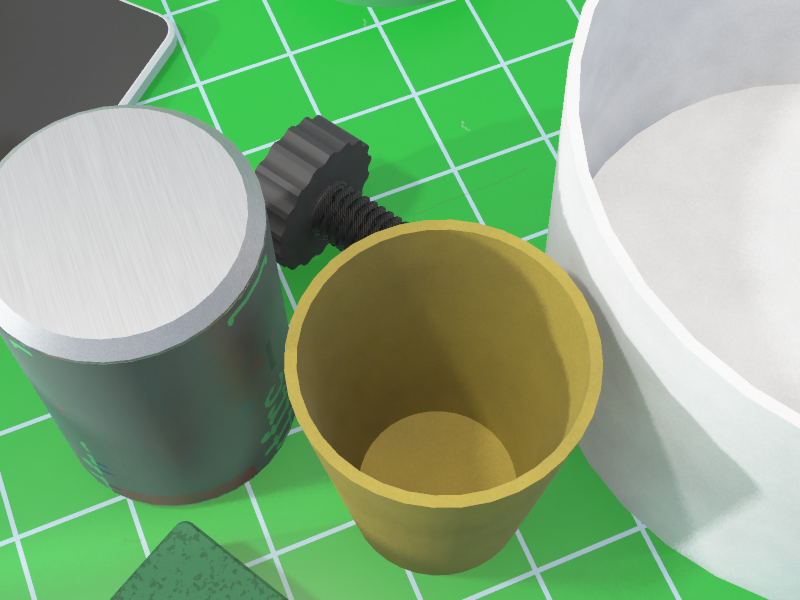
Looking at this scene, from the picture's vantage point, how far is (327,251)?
44.2cm

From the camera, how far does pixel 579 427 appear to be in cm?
31.0

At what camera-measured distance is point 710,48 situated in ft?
1.439

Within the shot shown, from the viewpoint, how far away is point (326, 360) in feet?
1.140

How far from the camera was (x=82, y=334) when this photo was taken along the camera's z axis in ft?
1.002

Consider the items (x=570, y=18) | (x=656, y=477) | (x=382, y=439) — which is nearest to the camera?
(x=656, y=477)

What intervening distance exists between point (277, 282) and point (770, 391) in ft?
0.541

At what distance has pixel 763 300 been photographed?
1.402 feet

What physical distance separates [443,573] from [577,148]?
0.452 feet

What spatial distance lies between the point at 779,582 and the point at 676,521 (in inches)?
1.29

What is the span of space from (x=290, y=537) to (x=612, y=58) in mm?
173

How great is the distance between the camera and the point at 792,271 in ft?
1.418

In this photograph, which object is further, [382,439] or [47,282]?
[382,439]

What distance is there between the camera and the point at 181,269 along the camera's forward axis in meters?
0.313

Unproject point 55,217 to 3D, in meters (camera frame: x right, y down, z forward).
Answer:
(-0.084, -0.020, 0.320)

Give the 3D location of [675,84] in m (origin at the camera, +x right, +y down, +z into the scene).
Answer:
(0.094, -0.073, 0.447)

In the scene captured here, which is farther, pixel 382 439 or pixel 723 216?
pixel 723 216
